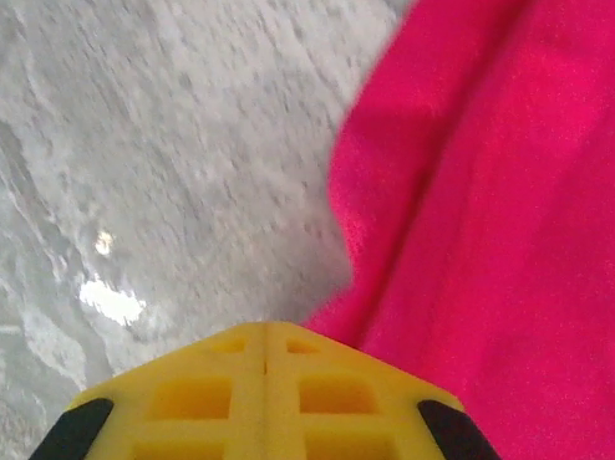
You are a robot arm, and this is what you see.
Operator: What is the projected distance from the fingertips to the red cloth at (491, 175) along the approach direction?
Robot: About 4.5 centimeters, forward only.
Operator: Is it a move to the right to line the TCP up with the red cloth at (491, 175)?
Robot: Yes.
